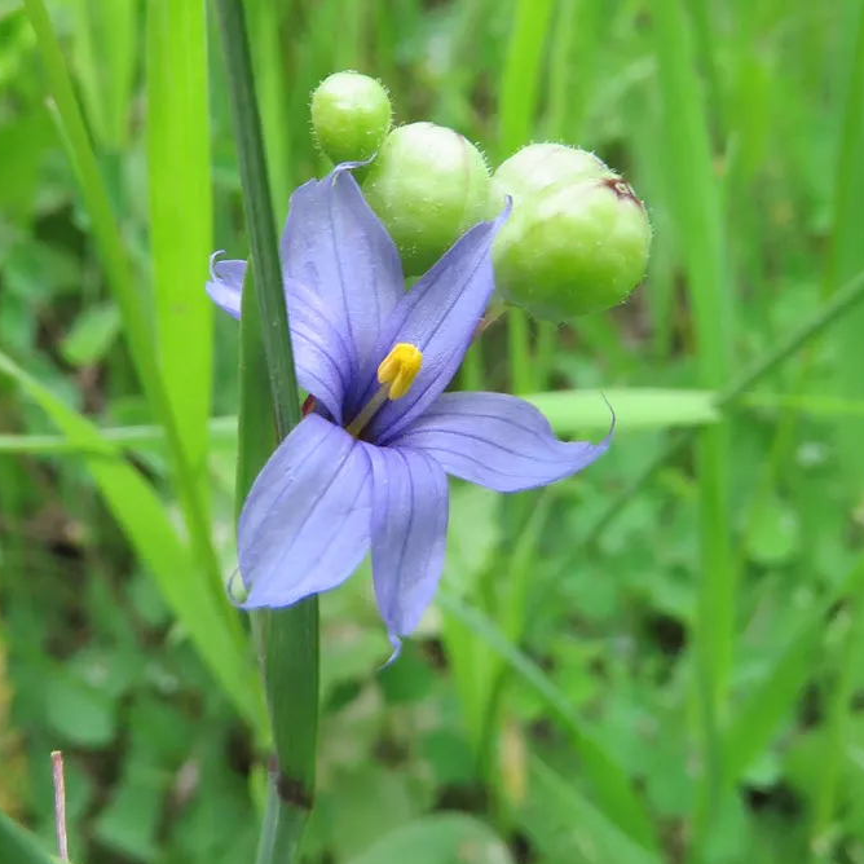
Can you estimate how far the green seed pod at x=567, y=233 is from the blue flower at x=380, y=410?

0.3 inches

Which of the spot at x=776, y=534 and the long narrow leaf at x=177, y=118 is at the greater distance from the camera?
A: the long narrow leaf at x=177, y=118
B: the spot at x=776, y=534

B: the spot at x=776, y=534

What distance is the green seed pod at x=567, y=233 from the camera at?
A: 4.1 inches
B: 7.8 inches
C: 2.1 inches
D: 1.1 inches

C: 2.1 inches

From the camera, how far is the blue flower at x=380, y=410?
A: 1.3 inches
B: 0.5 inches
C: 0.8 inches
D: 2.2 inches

D: 2.2 inches

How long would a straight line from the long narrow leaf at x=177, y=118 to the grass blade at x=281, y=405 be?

0.7 inches

